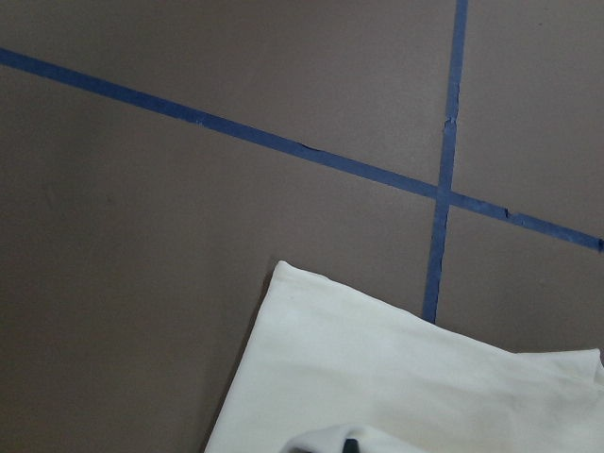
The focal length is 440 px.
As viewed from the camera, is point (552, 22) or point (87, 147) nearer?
point (87, 147)

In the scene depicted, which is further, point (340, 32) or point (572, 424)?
point (340, 32)

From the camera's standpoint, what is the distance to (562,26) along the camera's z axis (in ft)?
1.23

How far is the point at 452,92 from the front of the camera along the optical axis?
1.061 ft

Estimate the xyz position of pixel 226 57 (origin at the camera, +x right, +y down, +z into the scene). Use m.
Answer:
(-0.049, -0.112, 0.285)

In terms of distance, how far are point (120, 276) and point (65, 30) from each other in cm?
15.7

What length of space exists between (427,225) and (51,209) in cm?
22.1

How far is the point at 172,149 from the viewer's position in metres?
0.26

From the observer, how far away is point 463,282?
279 millimetres

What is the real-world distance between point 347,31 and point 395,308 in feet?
0.65

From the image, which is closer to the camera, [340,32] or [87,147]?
[87,147]

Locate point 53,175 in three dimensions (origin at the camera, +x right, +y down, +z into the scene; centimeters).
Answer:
(-13.7, -3.0, 24.0)

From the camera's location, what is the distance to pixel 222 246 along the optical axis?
25.0 cm

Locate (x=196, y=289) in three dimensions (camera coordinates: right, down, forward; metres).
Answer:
(-0.058, 0.033, 0.240)

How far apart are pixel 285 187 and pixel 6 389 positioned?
17.6cm

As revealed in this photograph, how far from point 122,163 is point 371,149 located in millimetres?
155

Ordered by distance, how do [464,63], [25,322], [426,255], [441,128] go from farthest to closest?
[464,63] → [441,128] → [426,255] → [25,322]

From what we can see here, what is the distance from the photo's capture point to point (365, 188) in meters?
0.28

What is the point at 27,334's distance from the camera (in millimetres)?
216

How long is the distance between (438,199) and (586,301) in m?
0.12

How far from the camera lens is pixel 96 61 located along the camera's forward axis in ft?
0.87

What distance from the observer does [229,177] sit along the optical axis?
0.861 ft

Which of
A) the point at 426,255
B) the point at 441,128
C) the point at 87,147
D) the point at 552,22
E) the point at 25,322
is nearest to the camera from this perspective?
the point at 25,322
